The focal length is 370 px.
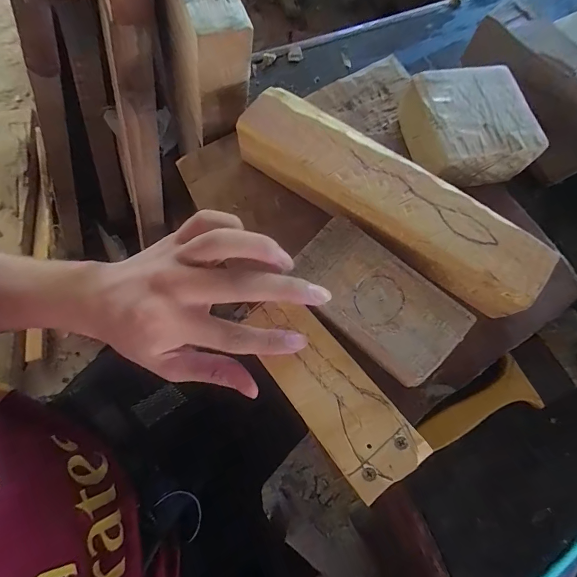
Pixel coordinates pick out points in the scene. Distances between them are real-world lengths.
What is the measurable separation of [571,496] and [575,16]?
42.8 centimetres

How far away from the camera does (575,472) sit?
0.26 m

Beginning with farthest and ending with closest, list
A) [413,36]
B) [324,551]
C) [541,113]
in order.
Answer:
1. [324,551]
2. [413,36]
3. [541,113]

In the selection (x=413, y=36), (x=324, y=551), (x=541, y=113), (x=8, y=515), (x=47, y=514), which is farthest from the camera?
(x=324, y=551)

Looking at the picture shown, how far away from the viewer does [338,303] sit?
236 mm

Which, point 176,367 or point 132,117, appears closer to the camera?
point 176,367

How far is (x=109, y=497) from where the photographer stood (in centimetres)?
28.3

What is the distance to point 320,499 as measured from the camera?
2.878 feet

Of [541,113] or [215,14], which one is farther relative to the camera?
[541,113]

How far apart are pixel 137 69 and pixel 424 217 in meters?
0.30

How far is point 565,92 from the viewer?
290 millimetres

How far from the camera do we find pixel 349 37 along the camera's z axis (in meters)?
0.36

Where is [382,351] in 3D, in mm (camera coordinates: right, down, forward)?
(59, 40, 229)

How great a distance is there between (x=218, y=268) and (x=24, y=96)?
1.42 meters

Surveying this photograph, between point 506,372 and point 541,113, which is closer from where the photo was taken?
point 506,372

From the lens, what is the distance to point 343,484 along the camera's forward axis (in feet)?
2.91

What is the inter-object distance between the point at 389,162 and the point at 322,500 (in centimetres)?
86.6

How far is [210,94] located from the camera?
266 millimetres

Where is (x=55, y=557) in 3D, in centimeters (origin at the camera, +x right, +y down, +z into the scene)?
(-14.4, 16.6, 22.6)

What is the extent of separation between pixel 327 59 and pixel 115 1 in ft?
0.61

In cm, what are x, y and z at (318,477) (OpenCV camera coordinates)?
(7.4, 46.4, 89.7)

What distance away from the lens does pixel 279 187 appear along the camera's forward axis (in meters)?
0.29

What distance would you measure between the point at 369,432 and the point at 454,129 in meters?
0.21
